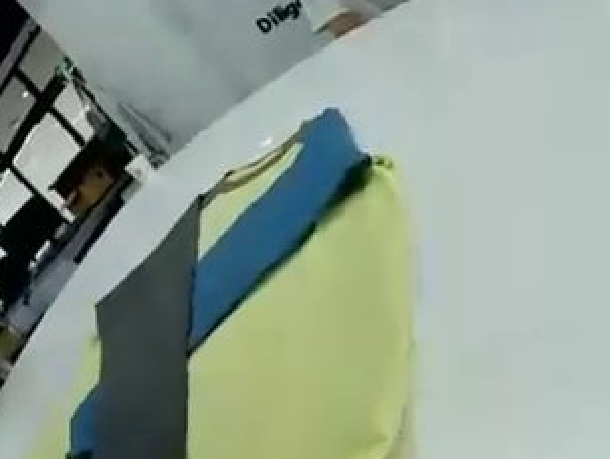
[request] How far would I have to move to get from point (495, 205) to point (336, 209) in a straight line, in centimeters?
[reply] Just about 11.5cm.
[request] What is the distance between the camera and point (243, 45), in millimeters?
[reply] Maybe 2634mm.
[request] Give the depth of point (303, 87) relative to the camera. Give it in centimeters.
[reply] It's roughly 76.3cm from the lens.
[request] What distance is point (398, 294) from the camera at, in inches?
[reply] Looks like 7.5in.
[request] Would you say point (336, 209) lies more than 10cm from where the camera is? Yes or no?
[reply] yes
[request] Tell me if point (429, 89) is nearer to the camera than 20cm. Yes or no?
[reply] no
